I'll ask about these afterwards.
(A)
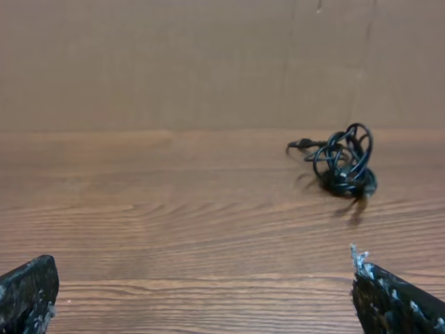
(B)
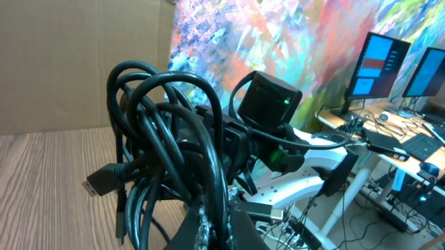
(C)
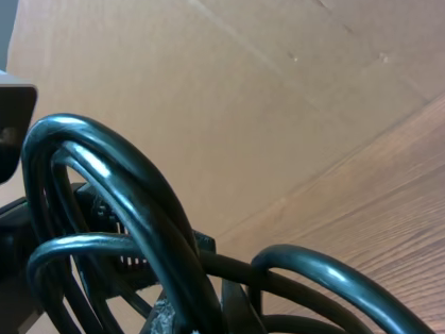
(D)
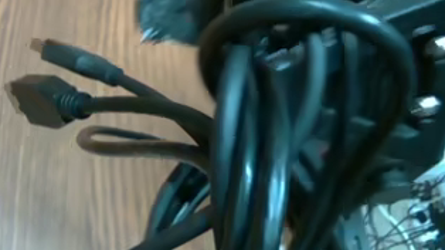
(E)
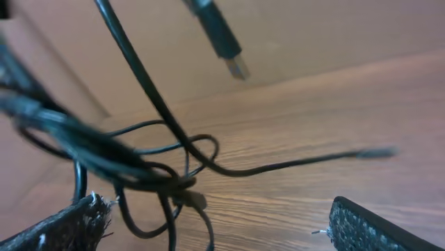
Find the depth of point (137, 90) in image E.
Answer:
Point (137, 90) in image E sits about 87.4 cm away.
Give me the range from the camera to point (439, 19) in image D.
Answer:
Estimated at 13.4 cm.
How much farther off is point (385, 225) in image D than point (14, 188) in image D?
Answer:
116.4 cm, approximately.
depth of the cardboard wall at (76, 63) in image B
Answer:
63.6 cm from the camera.
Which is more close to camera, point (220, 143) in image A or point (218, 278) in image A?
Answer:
It's point (218, 278) in image A.
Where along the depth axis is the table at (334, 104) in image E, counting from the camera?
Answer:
The depth is 48.0 cm.
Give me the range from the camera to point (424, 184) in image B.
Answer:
It's about 96.3 cm away.
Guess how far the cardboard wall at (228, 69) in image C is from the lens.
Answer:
Around 67.1 cm.
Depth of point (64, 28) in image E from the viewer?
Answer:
79.0 cm.
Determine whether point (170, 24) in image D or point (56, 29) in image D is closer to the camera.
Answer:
Point (170, 24) in image D is nearer.
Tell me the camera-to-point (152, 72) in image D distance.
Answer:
Depth: 50.8 cm.
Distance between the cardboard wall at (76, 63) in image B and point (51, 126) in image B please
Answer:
approx 22.3 cm
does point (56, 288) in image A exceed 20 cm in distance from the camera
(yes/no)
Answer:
no
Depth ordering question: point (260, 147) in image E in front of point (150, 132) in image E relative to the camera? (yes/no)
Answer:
yes
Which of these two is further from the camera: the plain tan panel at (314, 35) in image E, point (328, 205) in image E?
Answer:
My answer is the plain tan panel at (314, 35) in image E.
